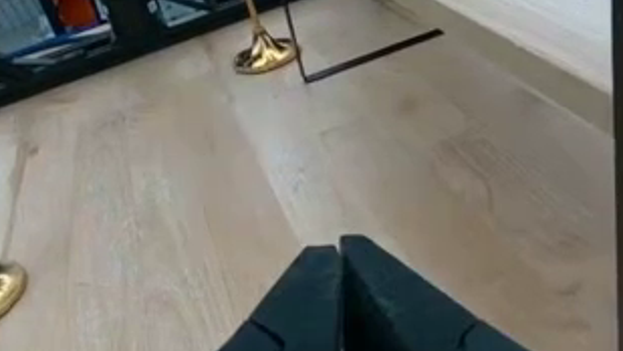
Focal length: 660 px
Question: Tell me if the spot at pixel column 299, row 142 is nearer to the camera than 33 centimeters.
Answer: no

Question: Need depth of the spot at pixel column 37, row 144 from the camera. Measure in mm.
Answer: The depth is 591 millimeters.

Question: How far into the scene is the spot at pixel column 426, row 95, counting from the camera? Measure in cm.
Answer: Somewhere near 48.1 centimeters.

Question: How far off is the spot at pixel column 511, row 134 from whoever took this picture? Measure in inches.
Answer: I'd say 16.2 inches.

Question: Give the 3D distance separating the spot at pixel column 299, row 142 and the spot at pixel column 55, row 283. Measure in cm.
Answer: Somewhere around 19.1 centimeters.

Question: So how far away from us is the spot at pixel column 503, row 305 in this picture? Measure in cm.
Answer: Somewhere near 29.9 centimeters.

